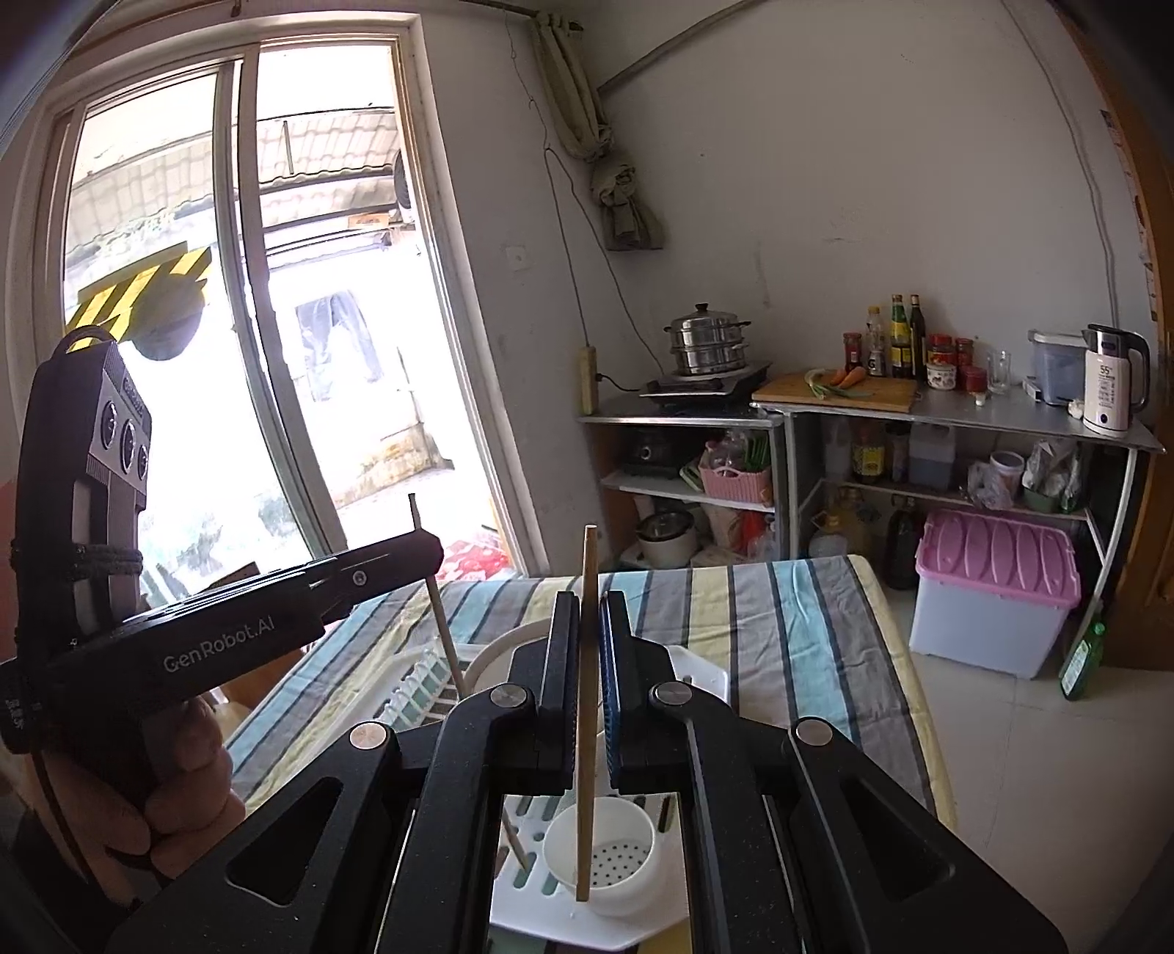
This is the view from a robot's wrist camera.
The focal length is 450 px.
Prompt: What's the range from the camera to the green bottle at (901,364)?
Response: 109.7 cm.

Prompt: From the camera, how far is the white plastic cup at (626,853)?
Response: 22.1 cm.

